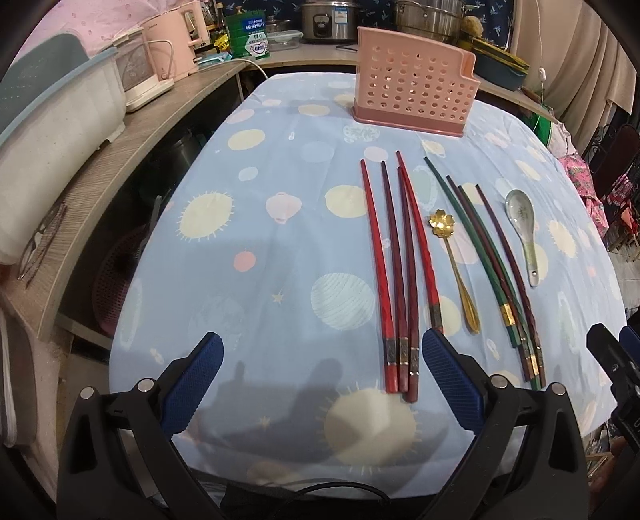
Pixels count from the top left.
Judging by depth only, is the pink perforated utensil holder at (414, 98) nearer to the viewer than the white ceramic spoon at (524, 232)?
no

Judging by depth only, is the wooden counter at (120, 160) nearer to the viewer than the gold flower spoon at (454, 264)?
no

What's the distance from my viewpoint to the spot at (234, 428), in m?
Looks like 0.133 metres.

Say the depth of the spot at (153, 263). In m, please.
The depth is 0.203 metres.

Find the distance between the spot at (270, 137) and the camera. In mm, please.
Its depth is about 296 millimetres.

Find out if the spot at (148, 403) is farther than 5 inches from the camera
no

